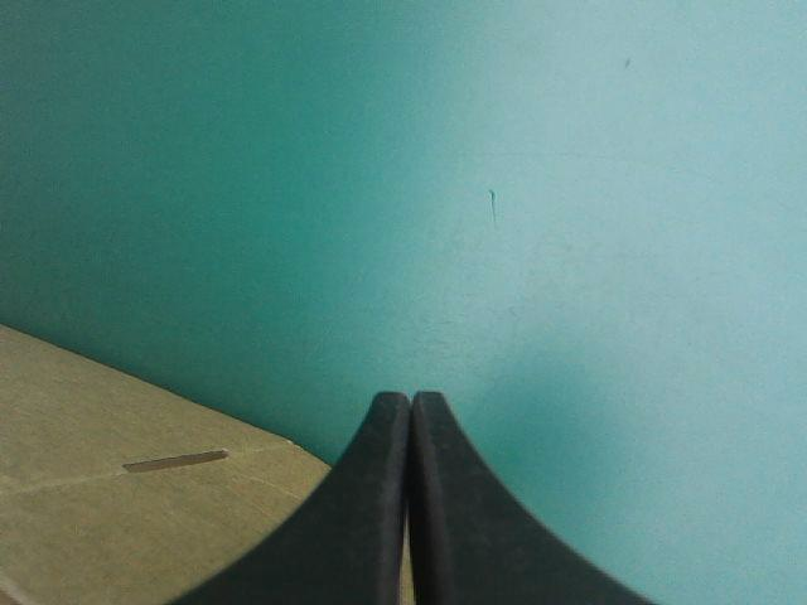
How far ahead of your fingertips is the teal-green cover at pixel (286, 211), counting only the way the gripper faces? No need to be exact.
21 cm.
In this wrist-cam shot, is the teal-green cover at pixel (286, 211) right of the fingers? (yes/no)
No.
